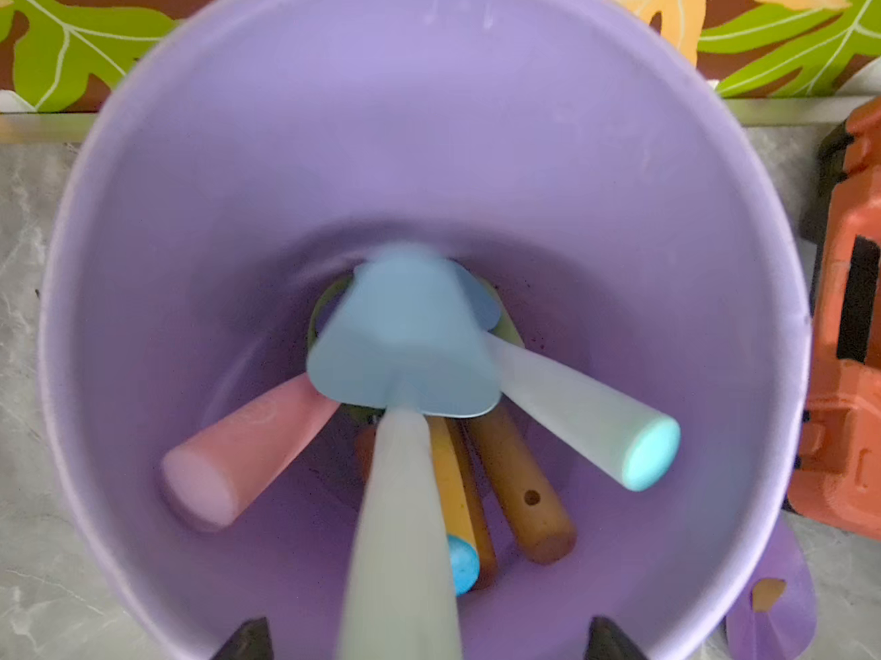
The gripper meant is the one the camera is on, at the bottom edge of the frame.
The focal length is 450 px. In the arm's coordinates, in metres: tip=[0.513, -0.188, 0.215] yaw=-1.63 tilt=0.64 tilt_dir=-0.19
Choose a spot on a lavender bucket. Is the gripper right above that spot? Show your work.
Lavender bucket: at (172, 202)
Going straight down, the gripper lands at: (394, 529)
Offset right in the picture ~ -0.073 m
Offset up in the picture ~ 0.109 m
Picture right, in the arm's axes = (cos(yaw), sin(yaw)) = (cos(-1.63), sin(-1.63)) = (-0.059, -0.998)
Picture up, in the arm's axes = (-sin(yaw), cos(yaw)) = (0.998, -0.059)
Move = offset right * picture right + offset up * picture up = -0.073 * (-0.059, -0.998) + 0.109 * (0.998, -0.059) = (0.113, 0.066) m
Target = tip + move = (0.513, -0.188) + (0.113, 0.066) = (0.626, -0.122) m
Distance to move = sqrt(0.113**2 + 0.066**2) = 0.131 m
Lined up (within 0.02 m)? 0.131 >= 0.02, so no
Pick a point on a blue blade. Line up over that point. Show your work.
Blue blade: at (401, 350)
Going straight down, the gripper lands at: (394, 529)
Offset right in the picture ~ -0.002 m
Offset up in the picture ~ 0.075 m
Picture right, in the arm's axes = (cos(yaw), sin(yaw)) = (cos(-1.63), sin(-1.63)) = (-0.059, -0.998)
Picture up, in the arm's axes = (-sin(yaw), cos(yaw)) = (0.998, -0.059)
Move = offset right * picture right + offset up * picture up = -0.002 * (-0.059, -0.998) + 0.075 * (0.998, -0.059) = (0.075, -0.002) m
Target = tip + move = (0.513, -0.188) + (0.075, -0.002) = (0.588, -0.190) m
Distance to move = sqrt(0.075**2 + (-0.002)**2) = 0.075 m
Lined up before moving (within 0.02 m)? 0.075 >= 0.02, so no
